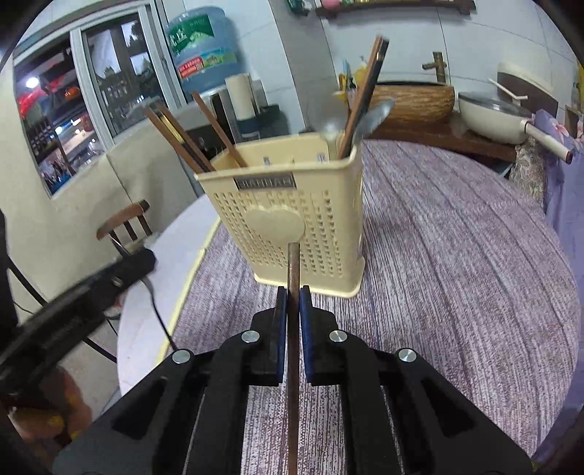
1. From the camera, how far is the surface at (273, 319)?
Approx. 3.6 in
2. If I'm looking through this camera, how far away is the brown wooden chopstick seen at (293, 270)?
Approx. 5.3 in
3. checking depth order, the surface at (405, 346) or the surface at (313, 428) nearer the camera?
The surface at (313, 428)
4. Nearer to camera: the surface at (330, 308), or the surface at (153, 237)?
The surface at (330, 308)
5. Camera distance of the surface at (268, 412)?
Approx. 6.1 in
